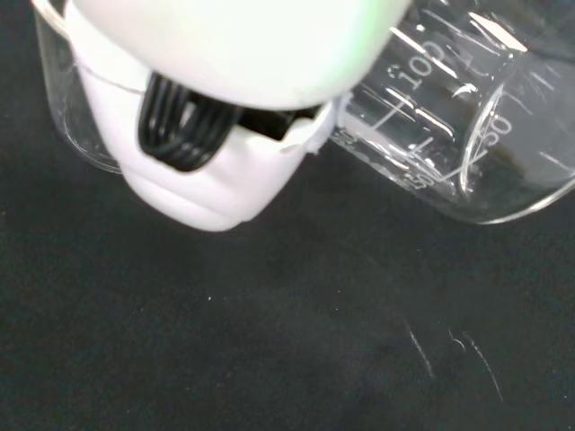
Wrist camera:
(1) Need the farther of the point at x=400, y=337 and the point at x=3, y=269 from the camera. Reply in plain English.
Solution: The point at x=400, y=337 is the more distant one.
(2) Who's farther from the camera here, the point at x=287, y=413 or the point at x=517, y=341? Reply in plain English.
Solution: It's the point at x=517, y=341.
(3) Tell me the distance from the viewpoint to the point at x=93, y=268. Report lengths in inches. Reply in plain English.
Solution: Looks like 8.4 inches.
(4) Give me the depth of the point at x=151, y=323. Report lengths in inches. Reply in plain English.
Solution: About 8.4 inches from the camera.
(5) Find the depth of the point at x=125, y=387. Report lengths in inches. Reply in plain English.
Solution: I'd say 8.1 inches.
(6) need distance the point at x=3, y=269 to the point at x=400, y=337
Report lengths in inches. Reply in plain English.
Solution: Somewhere around 6.4 inches.
